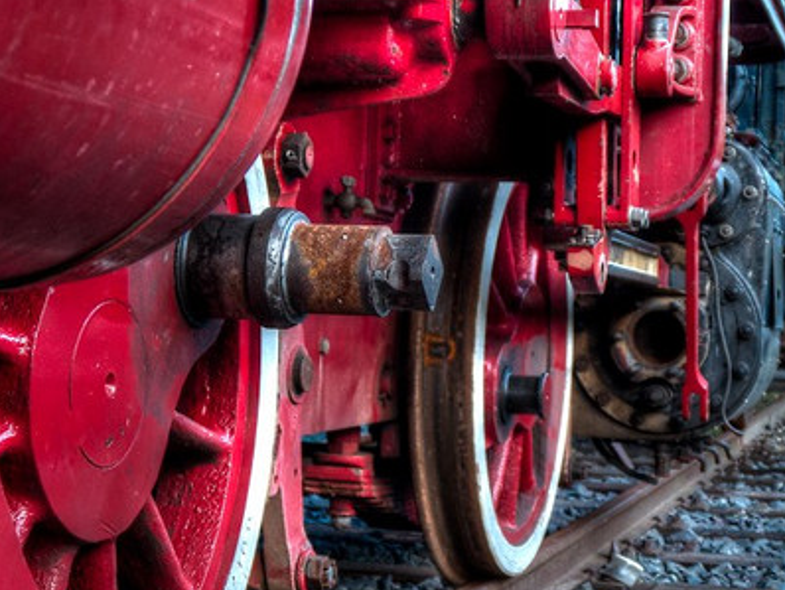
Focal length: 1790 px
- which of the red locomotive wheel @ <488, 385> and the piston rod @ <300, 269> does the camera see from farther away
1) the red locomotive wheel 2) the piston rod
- 1
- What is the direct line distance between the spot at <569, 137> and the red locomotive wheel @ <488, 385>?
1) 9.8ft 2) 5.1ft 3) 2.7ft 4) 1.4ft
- 3
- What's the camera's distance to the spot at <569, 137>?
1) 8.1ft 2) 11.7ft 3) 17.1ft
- 2
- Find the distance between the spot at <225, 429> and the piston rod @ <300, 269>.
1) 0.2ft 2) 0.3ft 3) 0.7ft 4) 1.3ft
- 4
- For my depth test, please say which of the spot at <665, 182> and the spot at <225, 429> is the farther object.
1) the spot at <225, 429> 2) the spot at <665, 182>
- 2
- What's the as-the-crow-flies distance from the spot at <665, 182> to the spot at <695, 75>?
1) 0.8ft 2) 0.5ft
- 1
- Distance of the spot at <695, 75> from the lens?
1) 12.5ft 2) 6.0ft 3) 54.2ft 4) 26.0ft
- 1
